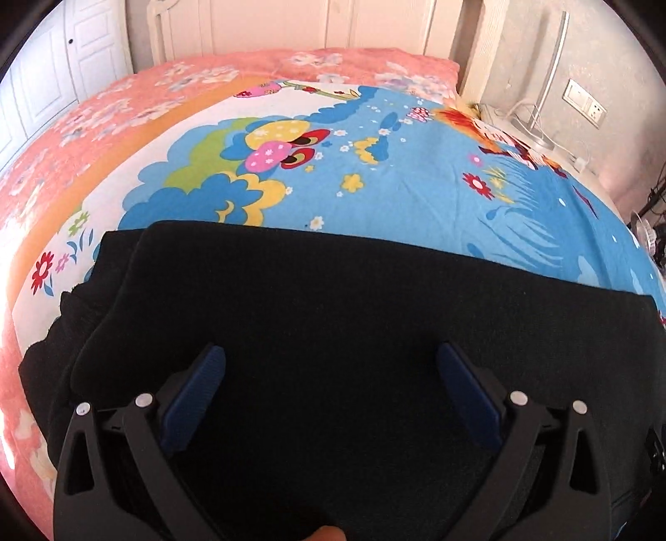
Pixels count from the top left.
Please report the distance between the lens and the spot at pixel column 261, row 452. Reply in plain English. The camera is separated from the spot at pixel column 261, row 452 by 8.3 cm.
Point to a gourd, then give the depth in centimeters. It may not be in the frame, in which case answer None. None
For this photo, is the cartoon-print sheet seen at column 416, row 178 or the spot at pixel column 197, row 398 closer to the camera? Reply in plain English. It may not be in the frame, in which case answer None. Of the cartoon-print sheet seen at column 416, row 178 and the spot at pixel column 197, row 398, the camera is closer to the spot at pixel column 197, row 398.
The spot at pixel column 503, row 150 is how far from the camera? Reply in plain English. The estimated depth of the spot at pixel column 503, row 150 from the camera is 28.1 cm.
